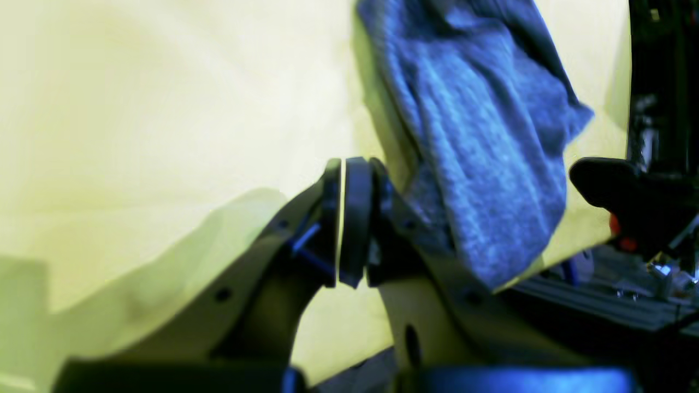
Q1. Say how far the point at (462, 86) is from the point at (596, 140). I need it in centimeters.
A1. ~36.8cm.

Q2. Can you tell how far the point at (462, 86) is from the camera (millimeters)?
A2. ~209mm.

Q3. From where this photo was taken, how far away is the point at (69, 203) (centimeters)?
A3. ~10.8cm.

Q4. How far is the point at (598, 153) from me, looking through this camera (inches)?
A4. ~17.8in.

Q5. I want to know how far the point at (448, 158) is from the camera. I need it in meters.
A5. ~0.198m.

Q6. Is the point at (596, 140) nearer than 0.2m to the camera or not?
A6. No.

